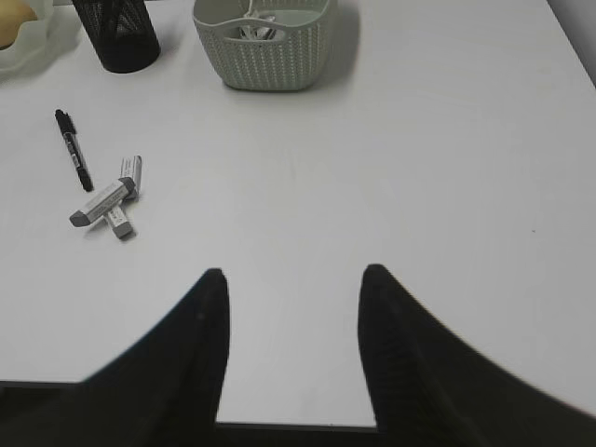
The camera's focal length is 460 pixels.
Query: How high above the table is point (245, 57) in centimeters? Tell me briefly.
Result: It's 5.2 cm up.
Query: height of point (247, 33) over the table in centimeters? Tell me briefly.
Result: It's 1.9 cm up.
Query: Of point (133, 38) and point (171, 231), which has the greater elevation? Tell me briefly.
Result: It's point (133, 38).
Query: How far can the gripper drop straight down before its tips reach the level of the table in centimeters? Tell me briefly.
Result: The tips are 22.1 cm up.
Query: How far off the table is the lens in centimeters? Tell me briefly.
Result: The camera is at 33.2 cm.
